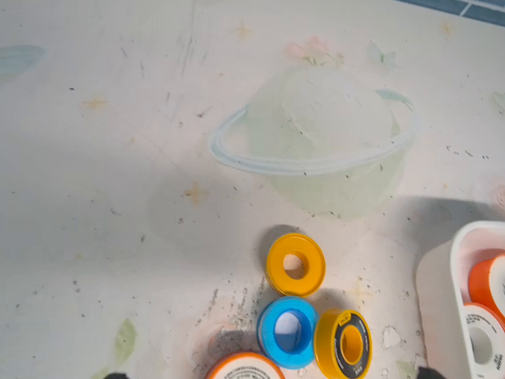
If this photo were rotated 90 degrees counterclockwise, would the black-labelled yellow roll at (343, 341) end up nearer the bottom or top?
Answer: top
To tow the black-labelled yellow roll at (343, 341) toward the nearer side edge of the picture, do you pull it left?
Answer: no
